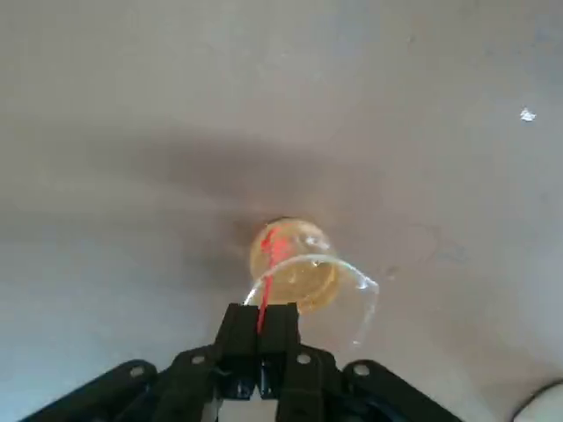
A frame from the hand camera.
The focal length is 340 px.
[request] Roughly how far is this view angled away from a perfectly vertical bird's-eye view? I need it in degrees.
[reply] Around 21 deg
